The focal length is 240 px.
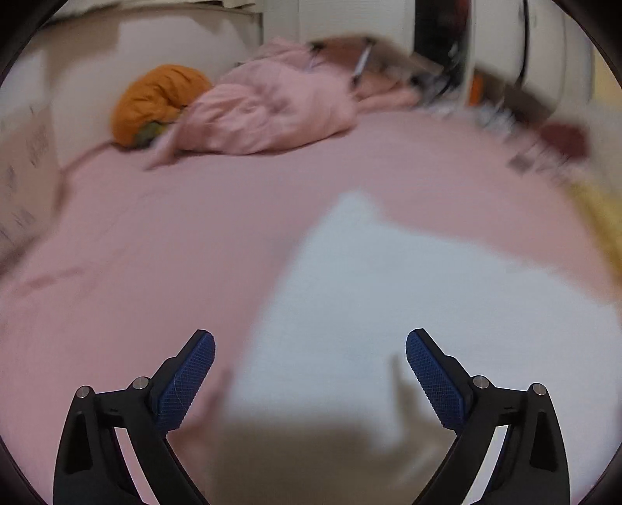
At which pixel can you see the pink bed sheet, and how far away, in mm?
(174, 240), 233 mm

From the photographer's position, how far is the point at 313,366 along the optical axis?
0.14 m

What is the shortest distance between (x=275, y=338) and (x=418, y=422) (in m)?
0.11

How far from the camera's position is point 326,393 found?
129 mm

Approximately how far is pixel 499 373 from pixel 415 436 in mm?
89

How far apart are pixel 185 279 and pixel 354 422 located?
180 mm

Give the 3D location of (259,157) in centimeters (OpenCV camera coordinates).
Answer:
(-8.9, -18.9, 39.0)

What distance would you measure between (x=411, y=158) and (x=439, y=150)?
14.9cm

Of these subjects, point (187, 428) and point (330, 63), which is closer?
point (187, 428)

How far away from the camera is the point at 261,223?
0.849 ft

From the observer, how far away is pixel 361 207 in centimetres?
28.5

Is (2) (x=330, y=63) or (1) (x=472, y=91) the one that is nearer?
(2) (x=330, y=63)

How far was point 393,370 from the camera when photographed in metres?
0.14

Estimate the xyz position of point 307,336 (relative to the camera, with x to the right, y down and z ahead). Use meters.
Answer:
(-0.001, 0.049, 0.157)

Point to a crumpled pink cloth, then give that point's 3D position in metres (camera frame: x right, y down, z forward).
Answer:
(271, 113), at (-0.072, -0.287, 0.387)

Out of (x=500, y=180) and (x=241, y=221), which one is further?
(x=500, y=180)

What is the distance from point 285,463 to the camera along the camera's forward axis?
10.0 cm

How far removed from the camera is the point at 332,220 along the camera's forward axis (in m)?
0.27

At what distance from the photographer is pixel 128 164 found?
1.348ft

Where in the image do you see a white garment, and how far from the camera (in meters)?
[389,303], 0.176 meters
